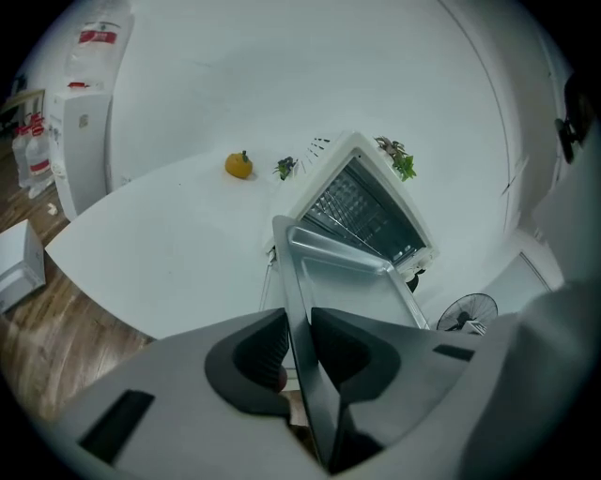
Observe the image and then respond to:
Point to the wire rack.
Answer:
(355, 204)

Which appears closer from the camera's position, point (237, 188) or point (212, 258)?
point (212, 258)

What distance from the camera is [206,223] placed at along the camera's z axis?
10.05 inches

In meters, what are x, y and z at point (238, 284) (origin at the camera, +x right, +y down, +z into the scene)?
(-0.100, 0.074, 0.218)

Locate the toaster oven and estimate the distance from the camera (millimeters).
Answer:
(413, 247), 328 millimeters

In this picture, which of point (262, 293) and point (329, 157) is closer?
point (329, 157)

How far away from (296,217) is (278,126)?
448mm

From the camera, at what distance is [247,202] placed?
0.390 meters

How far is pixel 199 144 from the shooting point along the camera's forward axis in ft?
1.473

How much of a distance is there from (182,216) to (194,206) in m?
0.041

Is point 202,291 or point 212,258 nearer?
point 202,291

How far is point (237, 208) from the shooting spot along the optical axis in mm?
346

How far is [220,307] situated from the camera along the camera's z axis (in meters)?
0.178

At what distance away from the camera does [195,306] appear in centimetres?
15.9

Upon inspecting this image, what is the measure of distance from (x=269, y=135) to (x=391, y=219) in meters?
0.536

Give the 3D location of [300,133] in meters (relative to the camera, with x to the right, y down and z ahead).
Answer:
(0.006, -0.402, 0.461)

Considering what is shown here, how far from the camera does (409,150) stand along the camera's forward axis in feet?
1.598

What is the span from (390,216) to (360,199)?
121 mm

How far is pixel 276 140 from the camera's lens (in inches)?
18.56
